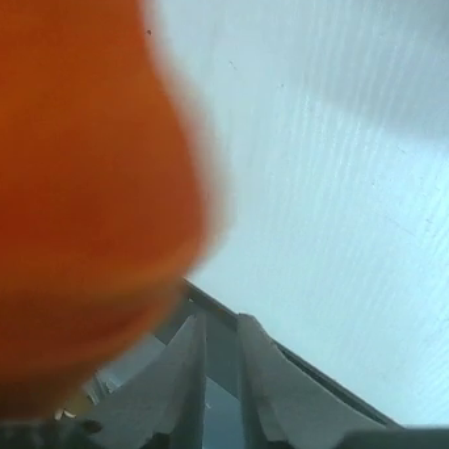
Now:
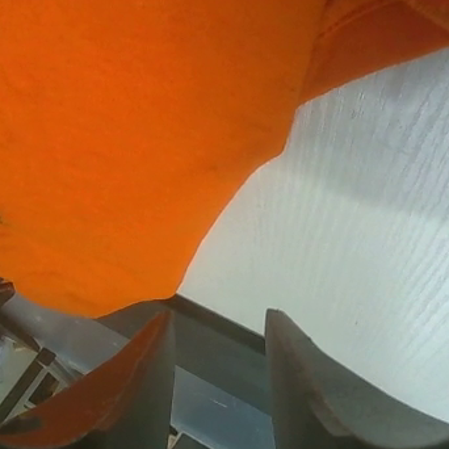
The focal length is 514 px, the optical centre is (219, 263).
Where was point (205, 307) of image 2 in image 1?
[321, 374]
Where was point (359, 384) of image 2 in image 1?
on the gripper
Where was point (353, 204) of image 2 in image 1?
out of view
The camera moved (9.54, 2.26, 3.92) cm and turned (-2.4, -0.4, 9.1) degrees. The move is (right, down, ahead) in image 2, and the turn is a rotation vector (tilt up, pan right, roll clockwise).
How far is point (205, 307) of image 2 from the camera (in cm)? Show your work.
Match in image 1: (321, 374)
Lens distortion: small
Corrected for the turn = (321, 374) rotated by (2.4, 0.4, -9.1) degrees = (338, 334)
Disparity in x = 338 - 205 = 133 px
Pixels from centre = 338 - 219 = 119 px
Depth = (focal length × move right - pixels from centre × move ahead) / disparity = (514 × 9.54 - 119 × 3.92) / 133 = (4903.56 - 466.48) / 133 = 4437.08 / 133 = 33.4 cm
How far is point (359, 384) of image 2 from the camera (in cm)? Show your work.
Match in image 1: it moves with the camera, so can't triangulate
Depth ≈ 9.3 cm
